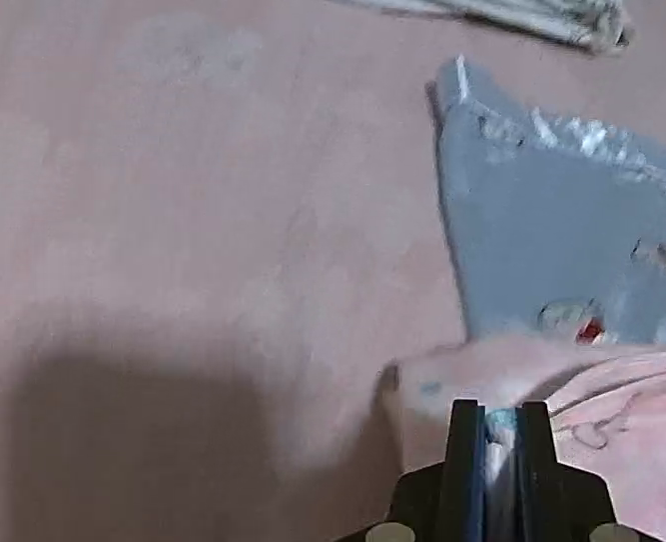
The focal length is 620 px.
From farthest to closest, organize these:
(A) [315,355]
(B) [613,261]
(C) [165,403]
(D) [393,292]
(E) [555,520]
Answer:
(B) [613,261] → (D) [393,292] → (A) [315,355] → (C) [165,403] → (E) [555,520]

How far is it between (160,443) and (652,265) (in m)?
0.229

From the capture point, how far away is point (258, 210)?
21.9 cm

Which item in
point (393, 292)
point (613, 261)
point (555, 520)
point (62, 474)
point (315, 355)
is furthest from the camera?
point (613, 261)

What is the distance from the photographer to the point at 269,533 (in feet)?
0.483

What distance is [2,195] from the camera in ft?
0.622

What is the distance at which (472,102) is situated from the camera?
11.09 inches

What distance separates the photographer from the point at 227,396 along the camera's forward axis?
0.558ft

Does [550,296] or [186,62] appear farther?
[186,62]

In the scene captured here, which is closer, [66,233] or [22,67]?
[66,233]

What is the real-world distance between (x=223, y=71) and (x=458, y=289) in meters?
0.145

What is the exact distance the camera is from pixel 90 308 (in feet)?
0.574

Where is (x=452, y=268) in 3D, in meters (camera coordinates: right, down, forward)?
(0.045, -0.001, 0.226)

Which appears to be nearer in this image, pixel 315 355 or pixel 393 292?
pixel 315 355

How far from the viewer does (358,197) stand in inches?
9.40

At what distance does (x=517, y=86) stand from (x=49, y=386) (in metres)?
0.301

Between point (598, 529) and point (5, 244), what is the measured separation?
183 mm

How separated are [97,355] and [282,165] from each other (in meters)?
0.108

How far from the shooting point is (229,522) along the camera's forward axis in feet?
0.481

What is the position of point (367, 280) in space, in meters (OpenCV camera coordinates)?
(0.012, 0.003, 0.212)

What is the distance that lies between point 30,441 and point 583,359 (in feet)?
0.500

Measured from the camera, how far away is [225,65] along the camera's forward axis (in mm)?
270

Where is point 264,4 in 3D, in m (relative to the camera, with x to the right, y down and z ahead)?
(-0.044, -0.145, 0.317)
